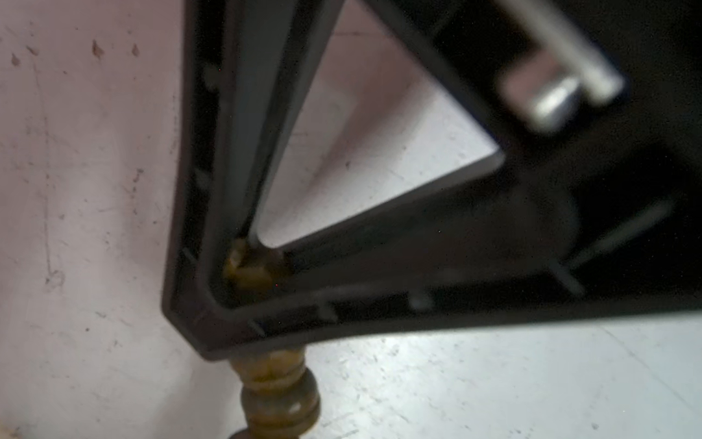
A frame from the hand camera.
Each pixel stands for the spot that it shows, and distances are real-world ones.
Measured point to point, pixel (x=13, y=28) and pixel (x=65, y=380) are 83 millimetres apart.
The segment joining pixel (x=101, y=298) and pixel (x=656, y=365) has a length of 154 millimetres.
Pixel (x=656, y=365) lies at roughly 140 millimetres from the camera.
